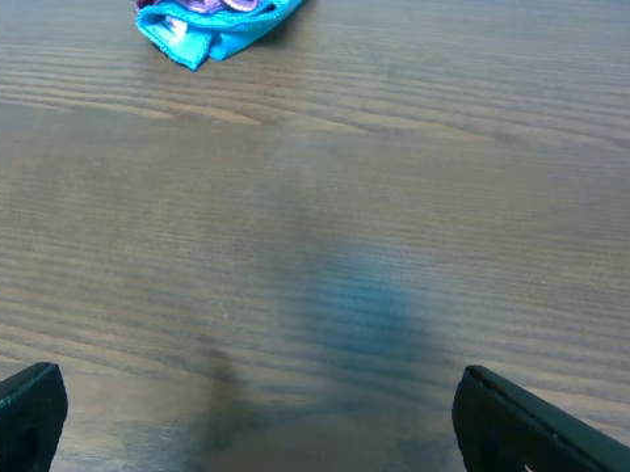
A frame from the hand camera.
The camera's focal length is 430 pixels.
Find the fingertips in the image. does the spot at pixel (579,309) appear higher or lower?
higher

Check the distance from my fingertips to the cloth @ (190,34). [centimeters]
around 30.3 cm

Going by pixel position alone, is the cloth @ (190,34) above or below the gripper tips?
above

